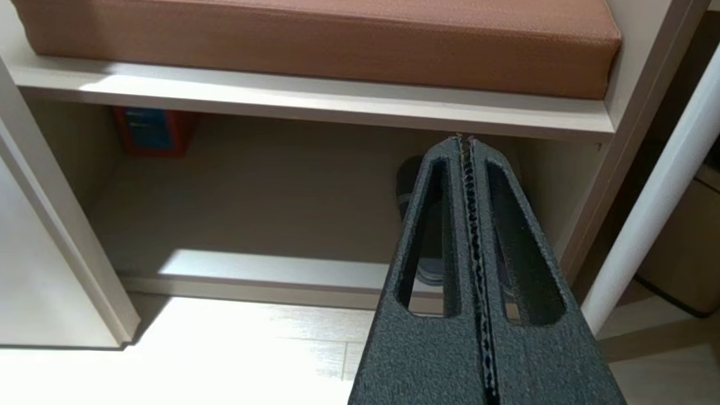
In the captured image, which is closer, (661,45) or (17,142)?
(661,45)

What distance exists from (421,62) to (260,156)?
0.527 meters

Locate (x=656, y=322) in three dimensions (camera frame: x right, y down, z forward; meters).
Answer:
(0.520, 0.210, 0.900)

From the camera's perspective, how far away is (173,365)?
86.3cm

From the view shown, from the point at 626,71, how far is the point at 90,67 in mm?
617

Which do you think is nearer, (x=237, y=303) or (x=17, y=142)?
(x=17, y=142)

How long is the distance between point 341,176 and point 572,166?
1.468ft

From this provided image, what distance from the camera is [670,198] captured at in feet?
1.812

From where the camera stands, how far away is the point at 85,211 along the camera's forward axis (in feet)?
3.170

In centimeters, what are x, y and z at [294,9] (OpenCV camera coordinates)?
(-7.1, -21.1, 58.8)

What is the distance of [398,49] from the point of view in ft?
1.988

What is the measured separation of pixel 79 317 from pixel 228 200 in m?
0.300

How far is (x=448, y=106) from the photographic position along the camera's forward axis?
2.025 feet

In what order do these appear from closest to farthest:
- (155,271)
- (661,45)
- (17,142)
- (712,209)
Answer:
(661,45) → (17,142) → (712,209) → (155,271)

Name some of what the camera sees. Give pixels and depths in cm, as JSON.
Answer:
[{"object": "bin", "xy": [716, 241], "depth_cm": 79.4}]

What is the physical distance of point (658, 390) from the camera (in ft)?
2.708

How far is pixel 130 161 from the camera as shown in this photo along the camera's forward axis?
105.6cm

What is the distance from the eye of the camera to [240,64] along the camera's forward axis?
2.116ft
